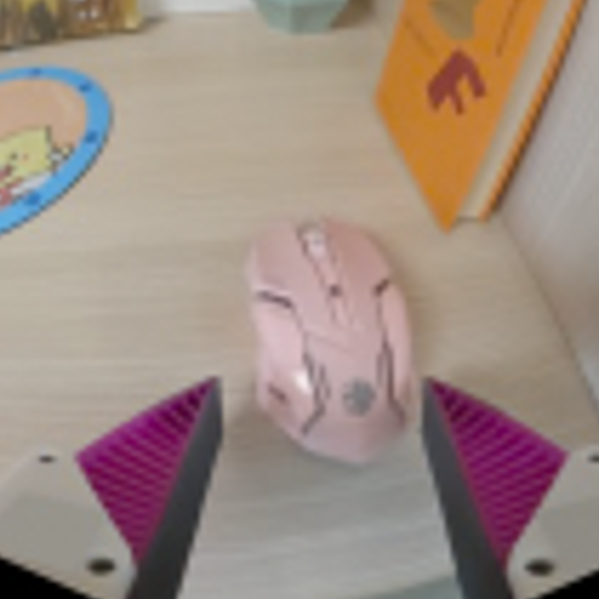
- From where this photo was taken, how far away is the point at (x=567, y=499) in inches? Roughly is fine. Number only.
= 3
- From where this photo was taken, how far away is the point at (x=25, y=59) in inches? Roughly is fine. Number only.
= 15
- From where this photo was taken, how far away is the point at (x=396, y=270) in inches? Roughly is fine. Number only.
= 10
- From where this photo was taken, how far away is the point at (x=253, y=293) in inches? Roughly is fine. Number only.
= 9
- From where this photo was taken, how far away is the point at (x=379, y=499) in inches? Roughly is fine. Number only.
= 8
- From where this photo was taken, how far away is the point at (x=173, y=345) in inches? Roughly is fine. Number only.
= 9
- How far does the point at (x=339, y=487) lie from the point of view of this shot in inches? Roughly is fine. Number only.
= 8
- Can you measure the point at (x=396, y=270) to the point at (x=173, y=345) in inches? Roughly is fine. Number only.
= 5
